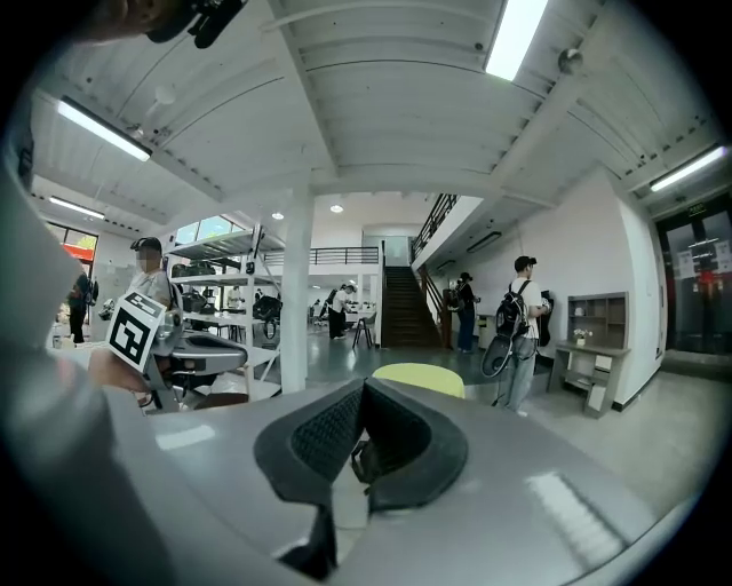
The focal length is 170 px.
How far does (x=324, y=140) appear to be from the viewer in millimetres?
1308

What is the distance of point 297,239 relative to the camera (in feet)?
6.07

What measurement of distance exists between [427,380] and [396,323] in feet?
11.05

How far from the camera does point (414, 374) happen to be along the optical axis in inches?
45.20

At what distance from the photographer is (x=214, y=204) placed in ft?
6.96

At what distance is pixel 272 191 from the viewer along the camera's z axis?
1.98 m

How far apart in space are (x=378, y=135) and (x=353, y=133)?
249 millimetres

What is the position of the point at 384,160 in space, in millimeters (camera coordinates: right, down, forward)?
(222, -1589, 1785)

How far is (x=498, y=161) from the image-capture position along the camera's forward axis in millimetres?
1490

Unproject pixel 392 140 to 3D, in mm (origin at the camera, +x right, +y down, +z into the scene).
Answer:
(280, -1618, 1475)

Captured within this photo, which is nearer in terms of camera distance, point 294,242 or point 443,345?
point 294,242

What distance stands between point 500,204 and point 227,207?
4.49m

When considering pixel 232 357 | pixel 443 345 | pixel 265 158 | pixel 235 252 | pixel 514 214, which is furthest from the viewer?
pixel 443 345

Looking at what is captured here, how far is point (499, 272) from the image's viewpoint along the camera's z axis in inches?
133.61

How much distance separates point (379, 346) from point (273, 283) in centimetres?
261.9

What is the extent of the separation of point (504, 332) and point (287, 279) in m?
2.40

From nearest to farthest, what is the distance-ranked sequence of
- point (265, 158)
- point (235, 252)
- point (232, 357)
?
point (232, 357) < point (265, 158) < point (235, 252)

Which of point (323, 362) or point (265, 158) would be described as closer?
point (265, 158)

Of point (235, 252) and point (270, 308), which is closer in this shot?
point (270, 308)

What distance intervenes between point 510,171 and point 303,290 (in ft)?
9.22

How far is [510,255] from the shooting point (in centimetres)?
297.8

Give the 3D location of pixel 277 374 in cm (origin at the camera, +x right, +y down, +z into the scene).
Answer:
(-129.3, 119.7, 220.9)

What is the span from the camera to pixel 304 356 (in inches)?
76.83
